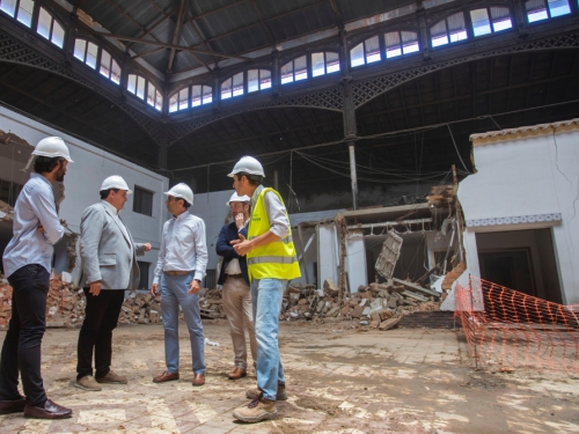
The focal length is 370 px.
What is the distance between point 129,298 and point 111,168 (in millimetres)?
5486

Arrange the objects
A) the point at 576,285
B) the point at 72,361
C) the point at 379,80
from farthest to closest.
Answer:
the point at 379,80
the point at 576,285
the point at 72,361

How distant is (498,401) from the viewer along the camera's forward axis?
111 inches

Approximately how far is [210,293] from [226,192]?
5454 mm

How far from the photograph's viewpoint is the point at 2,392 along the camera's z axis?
213cm

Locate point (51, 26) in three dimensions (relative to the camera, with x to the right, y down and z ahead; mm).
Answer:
(-9582, -7692, 14117)

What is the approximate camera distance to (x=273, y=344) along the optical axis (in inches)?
91.8

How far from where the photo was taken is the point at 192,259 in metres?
3.32

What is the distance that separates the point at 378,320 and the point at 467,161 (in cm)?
1407

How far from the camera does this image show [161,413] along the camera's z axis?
2.18m

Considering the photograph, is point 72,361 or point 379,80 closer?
point 72,361

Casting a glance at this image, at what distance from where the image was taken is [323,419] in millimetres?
2180

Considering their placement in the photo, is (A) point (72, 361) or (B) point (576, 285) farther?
(B) point (576, 285)

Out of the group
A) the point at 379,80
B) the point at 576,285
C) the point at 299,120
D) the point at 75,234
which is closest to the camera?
the point at 576,285

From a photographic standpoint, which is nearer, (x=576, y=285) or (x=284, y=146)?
(x=576, y=285)

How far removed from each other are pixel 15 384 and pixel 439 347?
5.73 m

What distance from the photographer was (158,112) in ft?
62.8

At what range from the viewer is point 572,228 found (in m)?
9.65

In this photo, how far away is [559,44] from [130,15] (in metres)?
16.7

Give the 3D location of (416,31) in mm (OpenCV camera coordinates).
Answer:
(5177, -7669, 15944)

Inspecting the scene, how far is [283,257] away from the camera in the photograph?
2503 millimetres

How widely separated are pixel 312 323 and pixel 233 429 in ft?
34.6

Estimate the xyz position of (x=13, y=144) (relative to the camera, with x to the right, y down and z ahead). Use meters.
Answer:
(-9.79, -2.59, 12.31)
